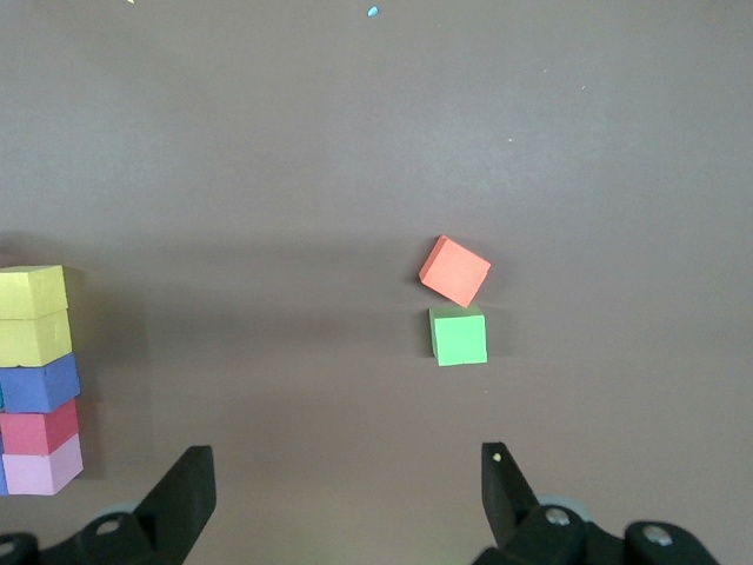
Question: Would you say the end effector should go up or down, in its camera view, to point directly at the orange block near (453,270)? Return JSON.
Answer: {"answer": "up"}

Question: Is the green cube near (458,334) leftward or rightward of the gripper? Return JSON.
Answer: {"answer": "right"}

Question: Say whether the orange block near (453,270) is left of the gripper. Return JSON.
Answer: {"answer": false}

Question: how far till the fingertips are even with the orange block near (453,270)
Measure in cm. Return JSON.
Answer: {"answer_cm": 36}

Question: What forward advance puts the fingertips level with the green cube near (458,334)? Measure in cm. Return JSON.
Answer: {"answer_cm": 37}

